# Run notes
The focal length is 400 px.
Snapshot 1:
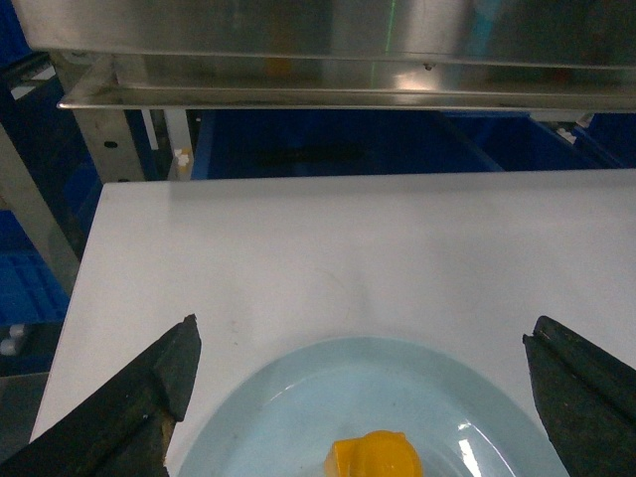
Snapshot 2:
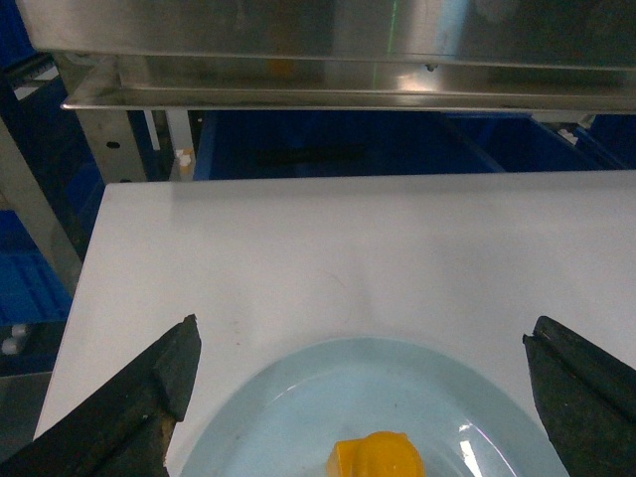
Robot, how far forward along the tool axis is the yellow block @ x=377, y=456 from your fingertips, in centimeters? about 0.9 cm
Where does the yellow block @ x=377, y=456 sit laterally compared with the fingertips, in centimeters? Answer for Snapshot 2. 1.0 cm to the right
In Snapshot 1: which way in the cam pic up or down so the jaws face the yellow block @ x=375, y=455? down
